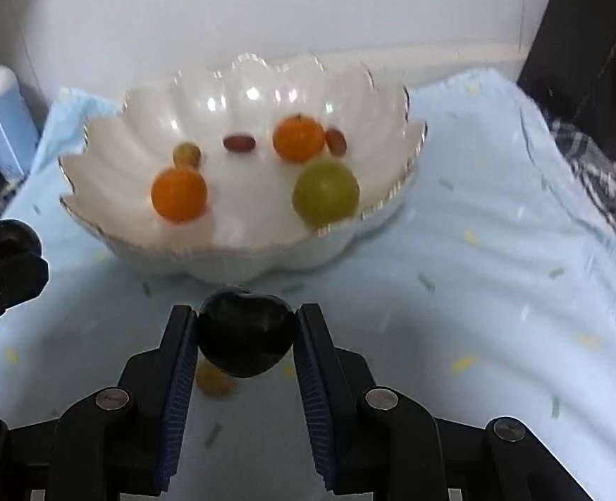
depth check: the spot at pixel (160, 403) vs the spot at pixel (551, 186), which is farther
The spot at pixel (551, 186)
The spot at pixel (567, 372) is how far from the camera?
8.8 inches
Tell me the distance from the viewpoint to the spot at pixel (494, 433).
2.8 inches
Checking: how far is the spot at pixel (65, 214) from my camera right now?
14.0 inches
Let me know the depth of the spot at pixel (118, 212).
12.5 inches
Report the depth value at the spot at pixel (113, 118).
14.2 inches
